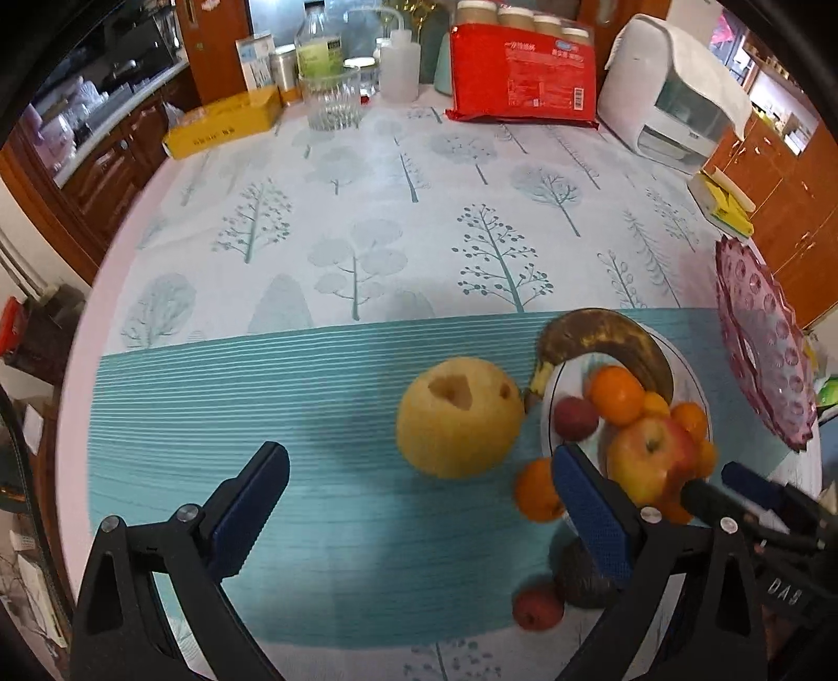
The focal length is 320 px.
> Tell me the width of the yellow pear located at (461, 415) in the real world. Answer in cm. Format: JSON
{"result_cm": 6.4}
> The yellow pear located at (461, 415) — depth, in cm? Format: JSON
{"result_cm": 15.4}
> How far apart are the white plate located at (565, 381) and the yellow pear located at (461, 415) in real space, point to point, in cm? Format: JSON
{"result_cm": 11.5}
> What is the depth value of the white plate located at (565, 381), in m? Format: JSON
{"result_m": 0.224}
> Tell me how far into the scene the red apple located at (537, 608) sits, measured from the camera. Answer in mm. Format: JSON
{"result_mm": 137}
